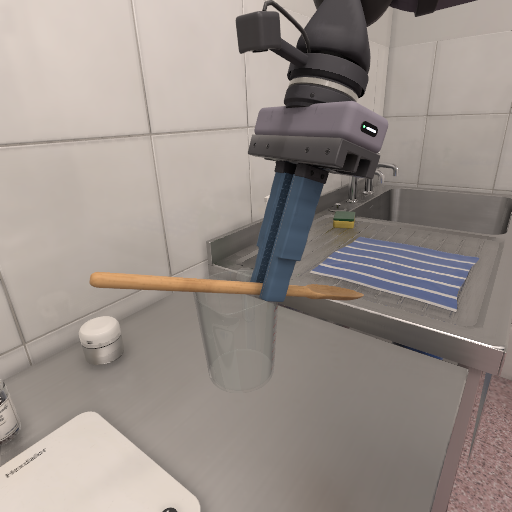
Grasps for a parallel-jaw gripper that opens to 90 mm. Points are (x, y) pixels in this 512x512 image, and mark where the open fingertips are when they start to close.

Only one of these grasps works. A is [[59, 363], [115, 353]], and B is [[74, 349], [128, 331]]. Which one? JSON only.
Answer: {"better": "B", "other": "misses"}

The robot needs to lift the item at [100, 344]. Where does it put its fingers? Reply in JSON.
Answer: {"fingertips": [[74, 348], [127, 332]]}

